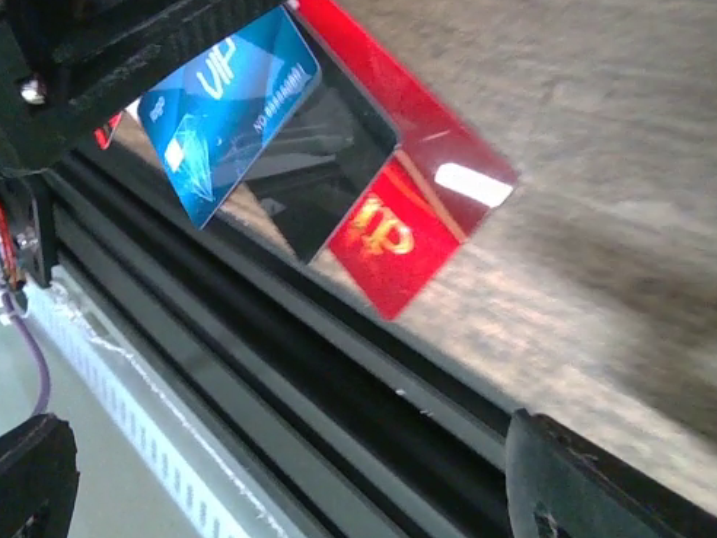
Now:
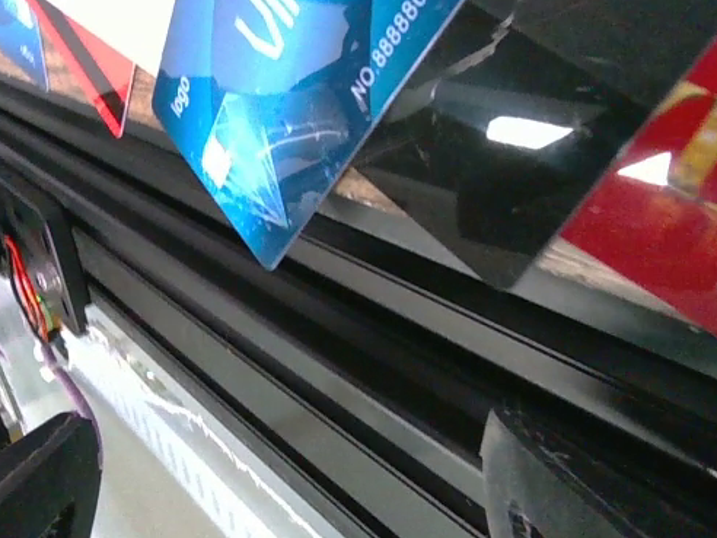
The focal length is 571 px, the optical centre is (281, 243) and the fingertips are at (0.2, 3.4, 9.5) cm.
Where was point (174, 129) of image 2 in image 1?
[149, 128]
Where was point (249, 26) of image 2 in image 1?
[204, 78]
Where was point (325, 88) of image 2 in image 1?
[240, 122]
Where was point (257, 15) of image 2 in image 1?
[209, 72]
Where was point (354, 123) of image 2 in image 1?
[253, 145]
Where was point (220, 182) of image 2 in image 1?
[175, 169]
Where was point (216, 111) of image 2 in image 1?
[178, 123]
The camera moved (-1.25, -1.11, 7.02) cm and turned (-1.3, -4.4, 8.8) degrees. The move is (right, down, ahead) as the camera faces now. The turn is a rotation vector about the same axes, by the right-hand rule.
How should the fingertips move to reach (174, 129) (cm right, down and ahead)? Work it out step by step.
Same point in image 1: (149, 128)
Lens distortion: small
With the camera's turn undone = (149, 128) rotated by (1.3, 4.4, -8.8) degrees = (177, 134)
Parallax in y = 134 − 129 = 5 px, too small to triangulate
Depth by eye ≈ 14.6 cm
Right of the camera = (x − centre x) × depth ÷ focal length = (174 − 281) × 14.6 ÷ 571 = -2.7 cm
Down from the camera = (y − centre y) × depth ÷ focal length = (129 − 243) × 14.6 ÷ 571 = -2.9 cm
Offset = (right, down, depth) − fingertips = (-2.7, -2.9, 14.6) − (0.2, 3.4, 9.5) = (-2.9, -6.3, 5.1) cm
Between the fingers? no
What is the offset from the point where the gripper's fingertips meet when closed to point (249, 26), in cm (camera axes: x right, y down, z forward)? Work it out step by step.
Same point in image 1: (204, 78)
Lens distortion: small
With the camera's turn undone = (204, 78) rotated by (1.3, 4.4, -8.8) degrees = (223, 76)
Parallax in y = 76 − 26 = 50 px
Pixels from centre = 76 − 243 = -167 px
Depth = (focal length × move down − pixels from centre × move ahead) ÷ parallax = (571 × (-1.11) − (-167) × 7.02) ÷ 50 = (-633.81 − (-1172.34)) ÷ 50 = 538.53 ÷ 50 = 10.8 cm
Right of the camera = (x − centre x) × depth ÷ focal length = (249 − 281) × 10.8 ÷ 571 = -0.6 cm
Down from the camera = (y − centre y) × depth ÷ focal length = (26 − 243) × 10.8 ÷ 571 = -4.1 cm
Offset = (right, down, depth) − fingertips = (-0.6, -4.1, 10.8) − (0.2, 3.4, 9.5) = (-0.8, -7.5, 1.3) cm
Between the fingers? no
